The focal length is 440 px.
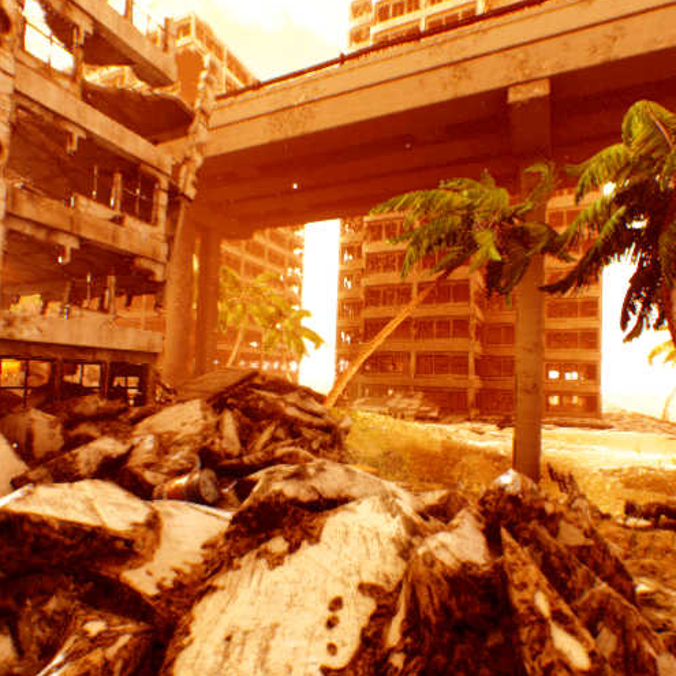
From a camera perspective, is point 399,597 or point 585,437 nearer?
point 399,597

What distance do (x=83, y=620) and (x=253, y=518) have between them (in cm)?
137

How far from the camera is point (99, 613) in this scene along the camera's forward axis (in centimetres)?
323

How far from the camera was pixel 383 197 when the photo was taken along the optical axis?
106 feet

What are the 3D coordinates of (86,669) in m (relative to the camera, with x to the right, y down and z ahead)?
(-1.48, 1.96, 2.49)

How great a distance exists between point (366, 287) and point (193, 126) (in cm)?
2525

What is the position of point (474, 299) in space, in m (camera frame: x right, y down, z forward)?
(11.29, -3.05, 35.98)

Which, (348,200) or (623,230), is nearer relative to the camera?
(623,230)

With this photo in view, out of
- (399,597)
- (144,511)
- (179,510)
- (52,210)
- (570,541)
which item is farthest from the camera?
(52,210)

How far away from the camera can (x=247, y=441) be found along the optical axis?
1017 centimetres

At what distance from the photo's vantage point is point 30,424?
951cm

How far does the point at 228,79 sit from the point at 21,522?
6245cm

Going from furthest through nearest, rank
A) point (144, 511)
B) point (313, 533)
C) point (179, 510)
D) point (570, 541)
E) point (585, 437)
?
point (585, 437) > point (179, 510) > point (144, 511) > point (570, 541) > point (313, 533)

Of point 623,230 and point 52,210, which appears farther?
point 623,230

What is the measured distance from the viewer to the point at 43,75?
38.7 feet

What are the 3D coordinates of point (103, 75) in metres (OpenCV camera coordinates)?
(-28.86, -32.09, 56.65)

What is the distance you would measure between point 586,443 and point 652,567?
2536cm

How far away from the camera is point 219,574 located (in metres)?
3.27

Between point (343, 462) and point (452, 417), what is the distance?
26.3 metres

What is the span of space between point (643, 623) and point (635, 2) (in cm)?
2305

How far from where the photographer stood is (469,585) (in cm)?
251

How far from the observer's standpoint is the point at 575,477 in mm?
20793

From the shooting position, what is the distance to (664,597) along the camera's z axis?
3.44 m
